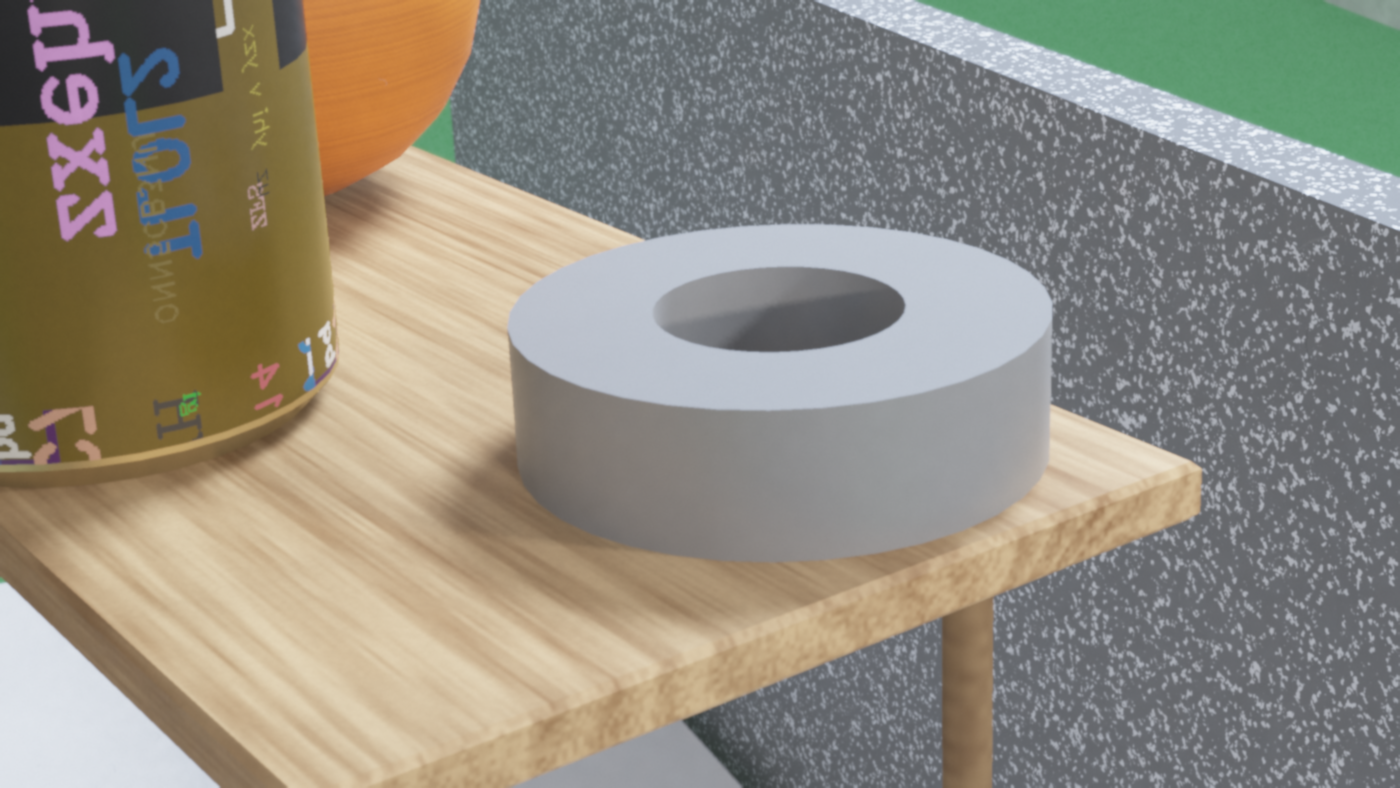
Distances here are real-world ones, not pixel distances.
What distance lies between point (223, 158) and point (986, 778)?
0.13m

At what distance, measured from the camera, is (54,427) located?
0.29 meters

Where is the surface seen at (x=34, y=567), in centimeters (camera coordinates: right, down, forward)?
(-7.9, 2.1, 27.6)

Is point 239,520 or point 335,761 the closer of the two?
point 335,761

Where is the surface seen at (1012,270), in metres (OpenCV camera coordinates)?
(0.041, -0.016, 0.302)

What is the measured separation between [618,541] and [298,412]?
0.211 ft

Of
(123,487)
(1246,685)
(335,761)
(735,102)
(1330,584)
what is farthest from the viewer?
(735,102)

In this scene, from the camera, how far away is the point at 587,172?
2.455 feet

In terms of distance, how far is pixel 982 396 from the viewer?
26.9cm

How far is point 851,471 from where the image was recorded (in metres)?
0.26

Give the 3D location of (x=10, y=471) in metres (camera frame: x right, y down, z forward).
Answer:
(-0.087, 0.010, 0.291)

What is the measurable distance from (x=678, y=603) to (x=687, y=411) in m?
0.02

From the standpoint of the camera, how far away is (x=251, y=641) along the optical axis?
255 mm

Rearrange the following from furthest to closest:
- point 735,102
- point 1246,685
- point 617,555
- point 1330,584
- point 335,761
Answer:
point 735,102, point 1246,685, point 1330,584, point 617,555, point 335,761

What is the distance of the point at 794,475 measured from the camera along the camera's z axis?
26.3 centimetres

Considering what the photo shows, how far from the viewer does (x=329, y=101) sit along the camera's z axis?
0.37 meters

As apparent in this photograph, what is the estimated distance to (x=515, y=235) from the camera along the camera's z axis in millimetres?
387

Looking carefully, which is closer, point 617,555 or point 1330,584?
point 617,555

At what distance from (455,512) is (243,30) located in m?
0.07

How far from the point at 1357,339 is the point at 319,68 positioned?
184 millimetres

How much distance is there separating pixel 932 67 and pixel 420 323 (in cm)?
21.1

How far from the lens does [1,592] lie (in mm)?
841

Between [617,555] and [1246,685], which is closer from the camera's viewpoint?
[617,555]
